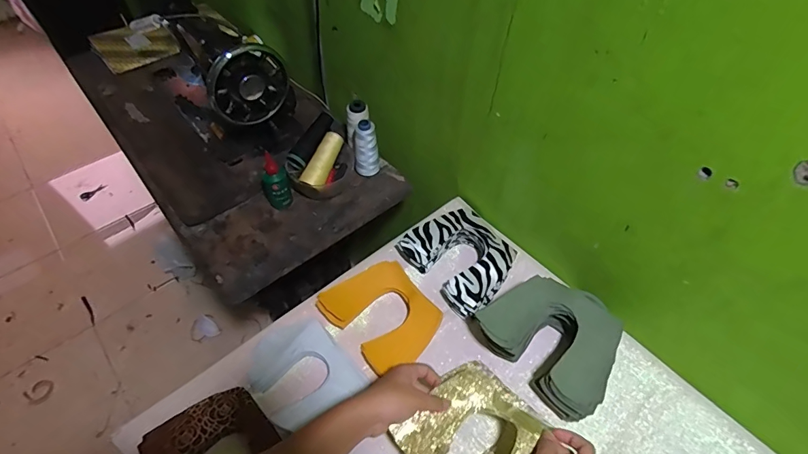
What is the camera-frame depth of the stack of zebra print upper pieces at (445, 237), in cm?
66.6
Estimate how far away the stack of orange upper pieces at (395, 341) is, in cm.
60.4
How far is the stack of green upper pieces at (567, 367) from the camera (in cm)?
57.6
